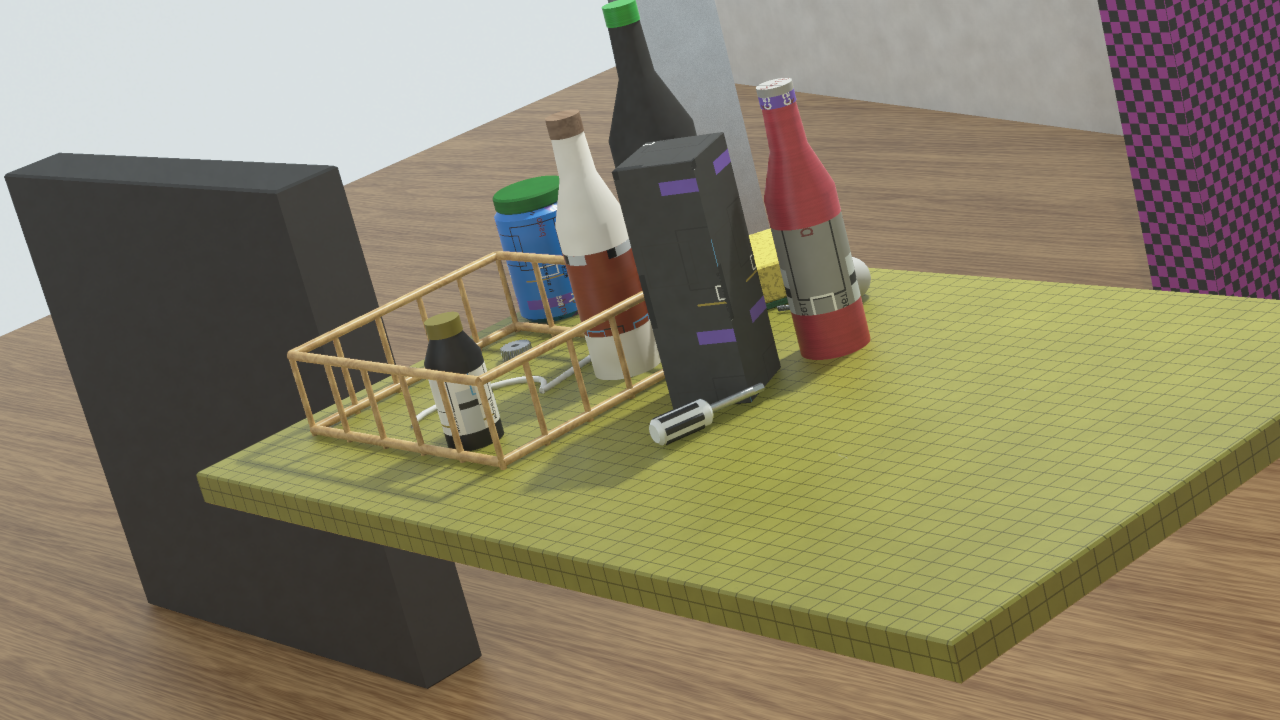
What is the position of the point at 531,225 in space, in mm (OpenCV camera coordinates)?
(-101, -125, 2371)

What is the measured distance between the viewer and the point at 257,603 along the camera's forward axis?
4.327m

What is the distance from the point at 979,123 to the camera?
6367mm

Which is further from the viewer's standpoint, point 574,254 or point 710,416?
point 574,254

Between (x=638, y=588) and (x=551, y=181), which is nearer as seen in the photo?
(x=638, y=588)

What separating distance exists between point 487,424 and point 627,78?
12.79 inches

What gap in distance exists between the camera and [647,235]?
2040 mm

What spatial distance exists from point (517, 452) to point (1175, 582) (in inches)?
74.32

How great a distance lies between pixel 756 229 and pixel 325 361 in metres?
2.138

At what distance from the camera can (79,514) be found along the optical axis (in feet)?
17.182

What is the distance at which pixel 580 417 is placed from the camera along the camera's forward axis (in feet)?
6.918

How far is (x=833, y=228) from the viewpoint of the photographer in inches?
82.25

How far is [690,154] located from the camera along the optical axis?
2018 millimetres

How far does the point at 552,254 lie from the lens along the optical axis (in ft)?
7.813

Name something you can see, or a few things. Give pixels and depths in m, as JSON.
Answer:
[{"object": "jar", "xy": [534, 235], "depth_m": 2.374}]

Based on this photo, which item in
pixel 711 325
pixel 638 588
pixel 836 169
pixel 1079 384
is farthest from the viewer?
pixel 836 169

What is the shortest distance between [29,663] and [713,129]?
1.551m

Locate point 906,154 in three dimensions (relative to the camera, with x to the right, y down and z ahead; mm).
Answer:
(653, -504, 6264)
